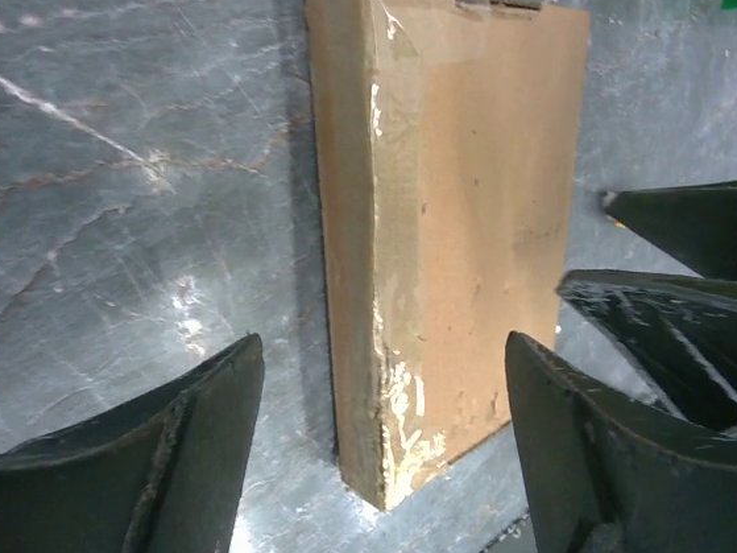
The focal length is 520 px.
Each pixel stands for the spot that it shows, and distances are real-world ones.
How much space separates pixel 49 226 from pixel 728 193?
0.259 m

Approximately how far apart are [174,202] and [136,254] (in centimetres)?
2.0

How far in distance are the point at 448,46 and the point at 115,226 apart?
0.406 ft

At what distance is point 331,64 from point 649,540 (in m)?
0.157

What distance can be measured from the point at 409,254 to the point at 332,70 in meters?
0.068

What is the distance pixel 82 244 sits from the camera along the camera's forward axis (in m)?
0.152

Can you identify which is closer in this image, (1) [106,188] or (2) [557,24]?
(1) [106,188]

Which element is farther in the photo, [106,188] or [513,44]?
[513,44]

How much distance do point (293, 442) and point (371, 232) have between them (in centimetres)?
10.2

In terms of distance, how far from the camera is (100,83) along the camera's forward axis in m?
0.144

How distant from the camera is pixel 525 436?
125mm

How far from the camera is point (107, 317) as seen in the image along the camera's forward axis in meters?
0.161

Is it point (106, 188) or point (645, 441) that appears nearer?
point (645, 441)

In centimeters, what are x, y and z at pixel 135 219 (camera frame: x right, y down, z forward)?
(-7.1, -1.7, 15.9)

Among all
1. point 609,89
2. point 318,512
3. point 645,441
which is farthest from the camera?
point 609,89

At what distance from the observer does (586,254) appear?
0.347m

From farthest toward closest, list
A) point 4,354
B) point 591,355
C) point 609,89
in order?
point 591,355, point 609,89, point 4,354

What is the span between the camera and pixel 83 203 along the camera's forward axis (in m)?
0.149

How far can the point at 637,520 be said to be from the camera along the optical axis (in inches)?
2.71

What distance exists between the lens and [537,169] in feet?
0.754

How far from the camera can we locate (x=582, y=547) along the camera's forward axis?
89mm

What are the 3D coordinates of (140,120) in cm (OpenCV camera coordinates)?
(-6.6, -4.5, 15.3)

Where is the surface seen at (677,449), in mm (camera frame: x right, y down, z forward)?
(42, 23, 67)
